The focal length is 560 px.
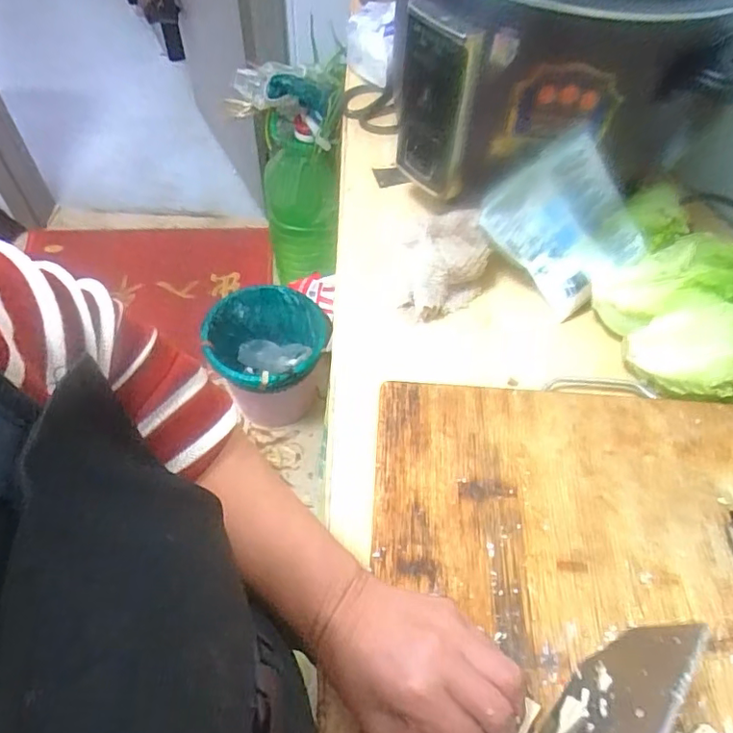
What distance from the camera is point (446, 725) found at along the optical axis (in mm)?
289

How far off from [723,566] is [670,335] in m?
0.193

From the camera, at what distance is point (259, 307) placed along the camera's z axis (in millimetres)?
1343

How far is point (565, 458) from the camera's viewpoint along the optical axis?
0.445 metres

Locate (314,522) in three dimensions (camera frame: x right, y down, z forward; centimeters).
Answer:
(-3.3, 9.7, 35.0)

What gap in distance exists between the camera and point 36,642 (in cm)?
14.1

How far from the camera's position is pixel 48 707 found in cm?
13.6

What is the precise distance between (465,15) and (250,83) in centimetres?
96.4

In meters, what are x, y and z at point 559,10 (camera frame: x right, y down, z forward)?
(0.149, -0.276, 0.436)

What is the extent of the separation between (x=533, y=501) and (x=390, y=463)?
0.111 m

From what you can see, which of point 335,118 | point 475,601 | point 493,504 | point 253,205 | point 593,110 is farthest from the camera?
point 253,205

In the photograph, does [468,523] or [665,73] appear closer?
[468,523]

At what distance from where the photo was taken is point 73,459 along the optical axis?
176 millimetres

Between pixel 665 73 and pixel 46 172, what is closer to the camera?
pixel 665 73

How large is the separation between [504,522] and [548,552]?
36 millimetres

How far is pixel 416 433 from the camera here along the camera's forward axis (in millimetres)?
451

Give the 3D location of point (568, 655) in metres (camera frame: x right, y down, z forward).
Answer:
(0.130, 0.186, 0.363)

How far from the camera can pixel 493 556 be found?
0.398 m

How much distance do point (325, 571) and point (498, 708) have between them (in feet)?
0.384

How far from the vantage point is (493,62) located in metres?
0.477

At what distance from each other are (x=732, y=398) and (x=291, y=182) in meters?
1.211

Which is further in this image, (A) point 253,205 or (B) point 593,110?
(A) point 253,205

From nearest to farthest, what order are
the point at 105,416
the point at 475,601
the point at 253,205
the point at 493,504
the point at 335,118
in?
the point at 105,416 → the point at 475,601 → the point at 493,504 → the point at 335,118 → the point at 253,205
